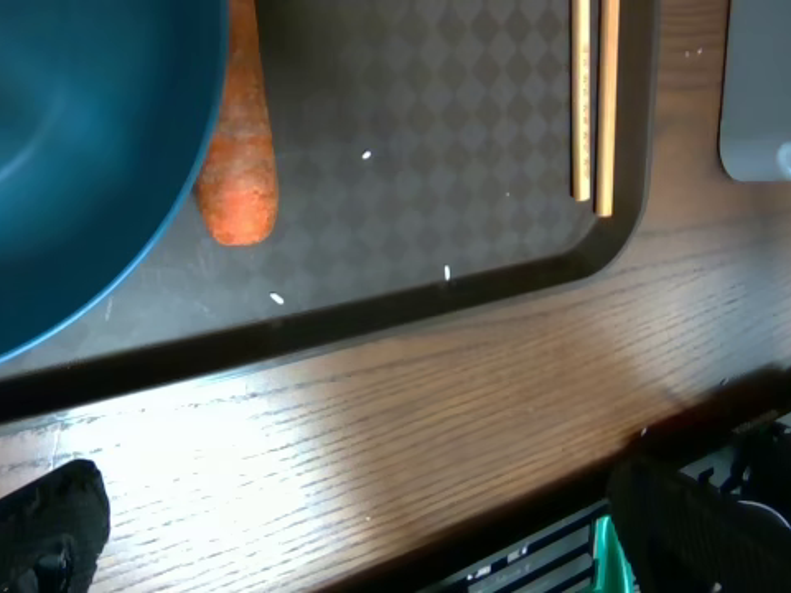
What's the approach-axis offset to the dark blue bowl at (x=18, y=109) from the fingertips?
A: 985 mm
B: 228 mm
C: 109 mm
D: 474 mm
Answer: C
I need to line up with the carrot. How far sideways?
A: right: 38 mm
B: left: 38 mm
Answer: B
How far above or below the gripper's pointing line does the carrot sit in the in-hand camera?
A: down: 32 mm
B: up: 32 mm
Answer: B
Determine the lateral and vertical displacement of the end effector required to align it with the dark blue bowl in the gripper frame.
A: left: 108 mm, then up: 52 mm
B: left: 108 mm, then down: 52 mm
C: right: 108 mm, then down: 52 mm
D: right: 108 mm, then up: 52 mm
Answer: A
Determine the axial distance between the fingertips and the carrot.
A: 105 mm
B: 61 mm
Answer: A
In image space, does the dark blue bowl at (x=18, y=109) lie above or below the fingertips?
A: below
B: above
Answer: B
